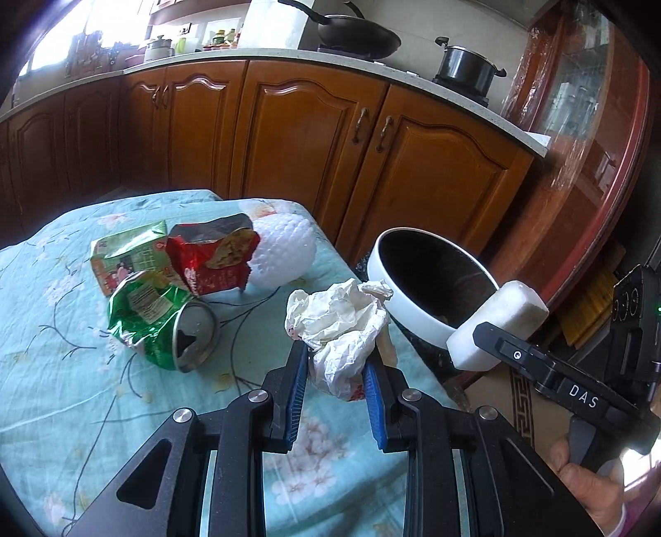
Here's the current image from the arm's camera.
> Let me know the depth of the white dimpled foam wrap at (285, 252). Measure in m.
Estimated at 0.21 m.
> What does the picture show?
A gripper holds a crumpled white piece of paper or tissue over a cloth-covered table with assorted litter, in a kitchen with wooden cabinets.
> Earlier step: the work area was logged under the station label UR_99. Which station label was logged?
UR_99
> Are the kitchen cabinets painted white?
No, the cabinets are brown.
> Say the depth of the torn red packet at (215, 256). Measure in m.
The torn red packet at (215, 256) sits about 0.17 m away.
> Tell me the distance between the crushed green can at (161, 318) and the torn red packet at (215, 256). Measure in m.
roughly 0.06 m
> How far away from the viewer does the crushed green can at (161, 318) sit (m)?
0.15 m, roughly.
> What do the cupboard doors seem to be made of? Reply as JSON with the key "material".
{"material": "wood"}
